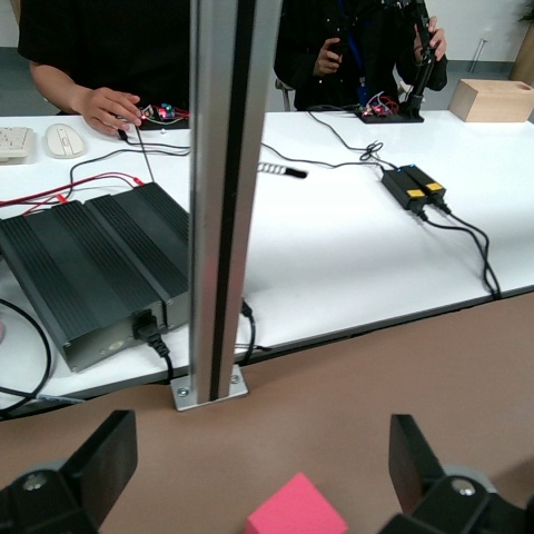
Tell me how much farther the gripper must advance to line up with the red block near (297,512). (Unit: centimeters) Digits only.
Answer:
18.2
Is the red block near (297,512) leftward or rightward of the gripper?
Answer:
right
Am I, at my fingertips, closer than 10cm to the metal post near (223,201)? Return a boolean.
Answer:
false
How big a vertical shift, in the tool frame, aims the gripper at the red block near (297,512) in centimeters? Digits only. Positive means up.
Answer:
-15.6
